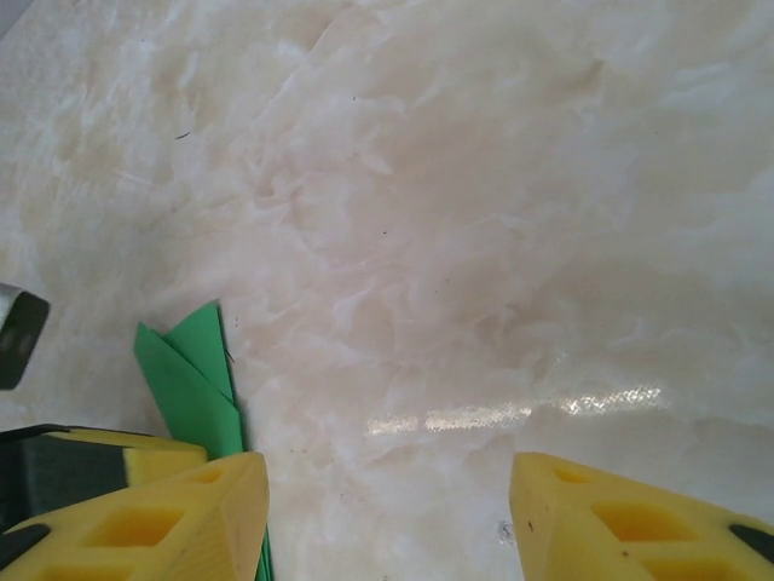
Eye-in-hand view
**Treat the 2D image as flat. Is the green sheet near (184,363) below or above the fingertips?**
The green sheet near (184,363) appears above the fingertips in the 2D image.

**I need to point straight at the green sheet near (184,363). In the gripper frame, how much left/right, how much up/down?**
Move 11 cm left and 7 cm down.

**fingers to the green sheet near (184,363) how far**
The gap is 19 cm.

